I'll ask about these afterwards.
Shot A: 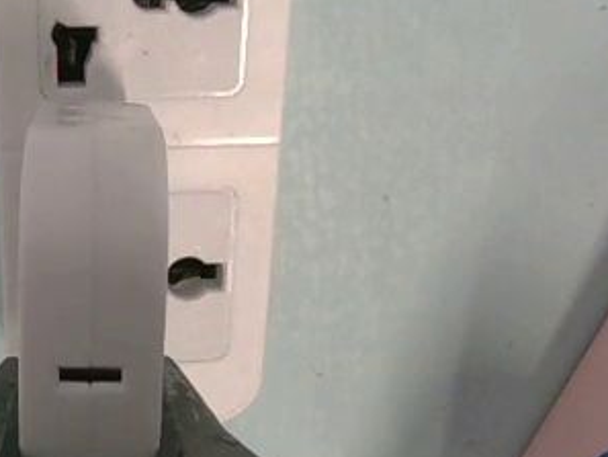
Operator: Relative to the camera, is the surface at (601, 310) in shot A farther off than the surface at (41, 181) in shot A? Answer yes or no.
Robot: Yes.
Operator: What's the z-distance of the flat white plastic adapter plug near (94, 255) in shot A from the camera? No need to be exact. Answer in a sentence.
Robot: The camera's distance to the flat white plastic adapter plug near (94, 255) in shot A comes out to 96 millimeters.
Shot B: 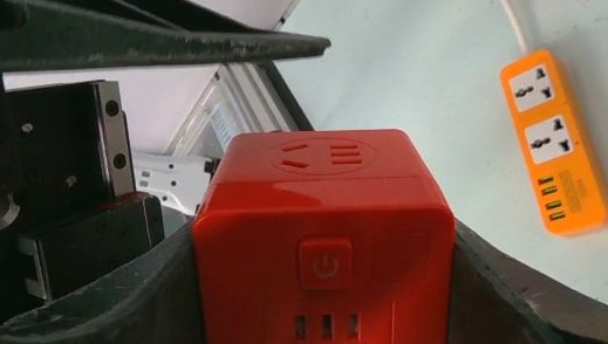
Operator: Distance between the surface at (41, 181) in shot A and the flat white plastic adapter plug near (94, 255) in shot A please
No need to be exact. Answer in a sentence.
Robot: The Euclidean distance from the surface at (41, 181) in shot A to the flat white plastic adapter plug near (94, 255) in shot A measures 10 millimeters.
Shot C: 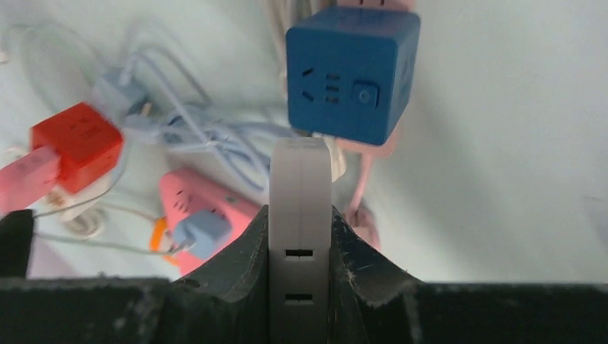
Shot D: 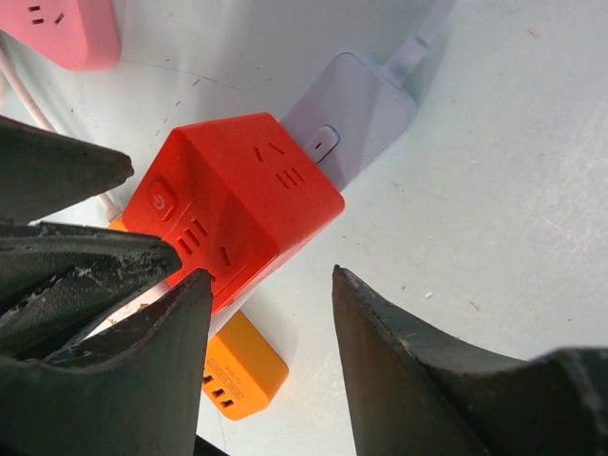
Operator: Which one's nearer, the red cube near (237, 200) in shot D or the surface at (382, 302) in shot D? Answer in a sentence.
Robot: Of the red cube near (237, 200) in shot D and the surface at (382, 302) in shot D, the camera is closer to the surface at (382, 302) in shot D.
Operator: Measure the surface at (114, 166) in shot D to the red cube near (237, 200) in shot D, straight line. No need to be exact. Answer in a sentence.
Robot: The surface at (114, 166) in shot D and the red cube near (237, 200) in shot D sit about 77 millimeters from each other.
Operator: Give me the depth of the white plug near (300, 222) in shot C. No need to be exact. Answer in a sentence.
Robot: The white plug near (300, 222) in shot C is at a depth of 102 millimeters.
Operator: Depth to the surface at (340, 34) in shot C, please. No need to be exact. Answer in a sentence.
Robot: Seen from the camera, the surface at (340, 34) in shot C lies at a depth of 184 millimeters.
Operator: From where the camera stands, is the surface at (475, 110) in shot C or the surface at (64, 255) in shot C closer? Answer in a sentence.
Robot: For the surface at (475, 110) in shot C versus the surface at (64, 255) in shot C, closer to the camera is the surface at (475, 110) in shot C.
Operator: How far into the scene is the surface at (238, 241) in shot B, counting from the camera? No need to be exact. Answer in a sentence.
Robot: The camera sees the surface at (238, 241) in shot B at a depth of 112 millimeters.
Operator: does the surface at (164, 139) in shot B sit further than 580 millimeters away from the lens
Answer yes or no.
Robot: Yes.
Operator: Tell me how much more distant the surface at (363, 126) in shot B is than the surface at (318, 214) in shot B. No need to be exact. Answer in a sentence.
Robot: The camera's distance to the surface at (363, 126) in shot B is greater than its distance to the surface at (318, 214) in shot B by 504 millimeters.
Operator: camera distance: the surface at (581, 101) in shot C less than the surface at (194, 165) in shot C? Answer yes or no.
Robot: Yes.
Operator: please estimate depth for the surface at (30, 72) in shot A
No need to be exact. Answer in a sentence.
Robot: Along the camera's viewing axis, the surface at (30, 72) in shot A is 131 millimeters out.
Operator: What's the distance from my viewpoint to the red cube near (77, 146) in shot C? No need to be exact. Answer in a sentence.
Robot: Looking through the camera, the red cube near (77, 146) in shot C is about 358 millimeters away.
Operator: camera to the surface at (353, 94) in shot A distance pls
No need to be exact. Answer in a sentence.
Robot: The surface at (353, 94) in shot A has a depth from the camera of 184 millimeters.
